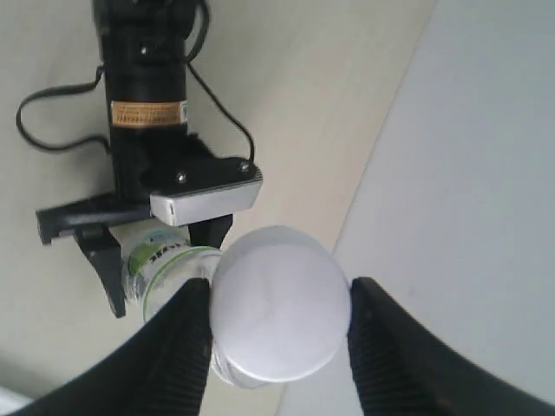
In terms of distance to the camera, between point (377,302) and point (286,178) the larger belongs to point (286,178).
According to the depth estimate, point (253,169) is 28.7 centimeters from the camera.
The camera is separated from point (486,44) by 55.1 centimeters.
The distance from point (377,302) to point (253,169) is 19.8 centimeters.
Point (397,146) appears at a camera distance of 57.6 centimeters.
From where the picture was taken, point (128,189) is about 30.0 centimeters away.
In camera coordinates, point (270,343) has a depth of 8.3 centimeters.
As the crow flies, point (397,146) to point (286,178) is 17.5 centimeters.
